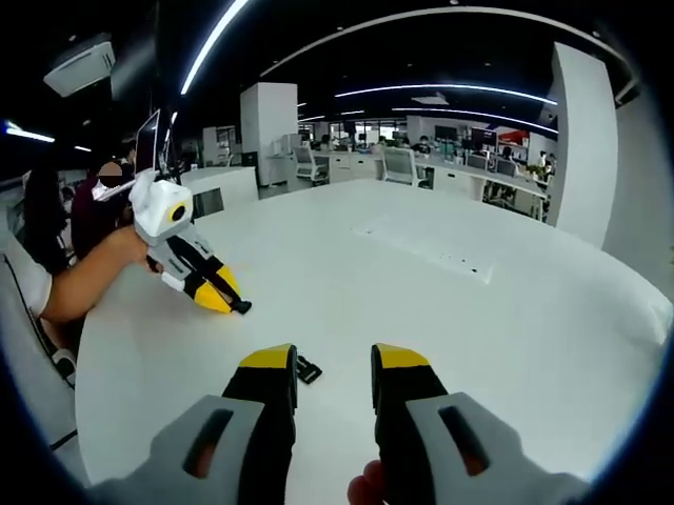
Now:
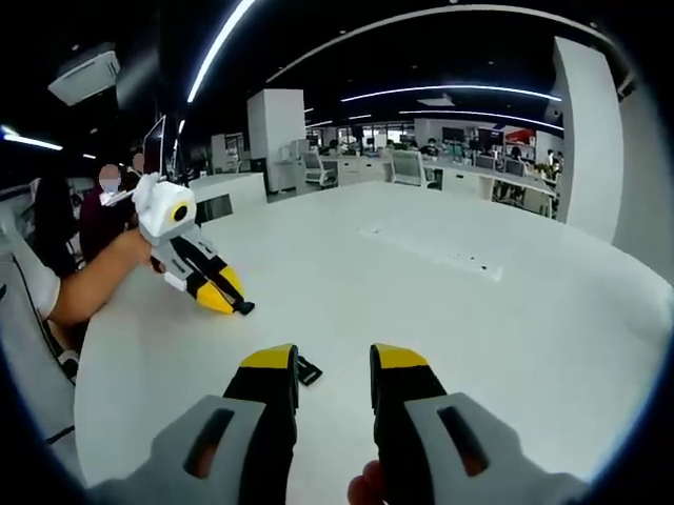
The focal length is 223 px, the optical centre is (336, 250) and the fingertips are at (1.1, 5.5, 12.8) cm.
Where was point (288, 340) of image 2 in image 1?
[286, 340]
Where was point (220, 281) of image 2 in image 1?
[217, 281]
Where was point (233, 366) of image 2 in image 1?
[232, 366]
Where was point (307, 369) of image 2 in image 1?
[307, 369]
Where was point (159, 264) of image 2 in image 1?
[156, 264]
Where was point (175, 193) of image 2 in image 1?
[173, 192]
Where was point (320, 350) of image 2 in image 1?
[318, 350]
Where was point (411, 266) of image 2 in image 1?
[404, 267]
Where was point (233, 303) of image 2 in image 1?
[230, 302]
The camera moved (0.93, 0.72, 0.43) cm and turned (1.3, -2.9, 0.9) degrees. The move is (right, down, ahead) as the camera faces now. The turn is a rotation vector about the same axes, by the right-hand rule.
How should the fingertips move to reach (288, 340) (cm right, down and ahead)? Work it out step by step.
Same point in image 1: (286, 340)
Lens distortion: small
Without the rotation = (286, 340) rotated by (-1.3, 2.9, -0.9) degrees = (299, 346)
Shift in x = 299 - 288 = 11 px
Pixels from centre = 299 - 336 = -37 px
Depth = (focal length * move right - pixels from centre * move ahead) / shift = (223 * 0.93 - (-37) * 0.43) / 11 = (207.39 - (-15.91)) / 11 = 223.3 / 11 = 20.3 cm
Right of the camera: about -4.7 cm
Down from the camera: about 8.8 cm
From the fingertips = (right, down, depth) - fingertips = (-4.7, 8.8, 20.3) - (1.1, 5.5, 12.8) = (-5.8, 3.3, 7.5) cm
Between the fingers? no
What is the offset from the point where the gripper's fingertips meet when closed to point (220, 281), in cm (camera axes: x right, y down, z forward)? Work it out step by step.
Same point in image 1: (217, 281)
Lens distortion: too large to triangulate
Estimated depth: about 25.5 cm
Right of the camera: about -14.7 cm
Down from the camera: about 3.9 cm
From the fingertips = (right, down, depth) - fingertips = (-14.7, 3.9, 25.5) - (1.1, 5.5, 12.8) = (-15.8, -1.6, 12.7) cm
Between the fingers? no
